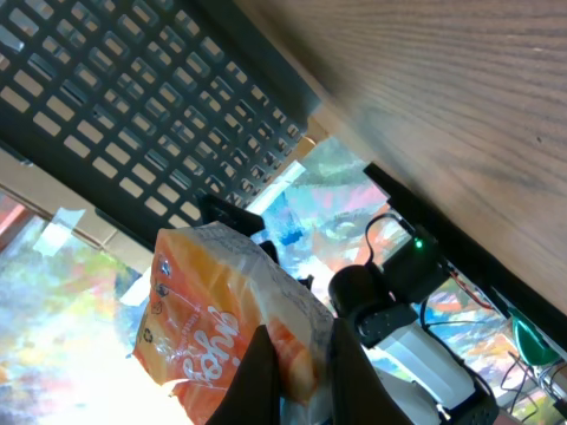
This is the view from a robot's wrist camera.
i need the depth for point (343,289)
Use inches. 17.9 in
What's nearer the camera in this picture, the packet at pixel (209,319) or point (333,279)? the packet at pixel (209,319)
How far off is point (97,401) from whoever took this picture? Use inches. 45.7 in
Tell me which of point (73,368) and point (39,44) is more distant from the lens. point (73,368)
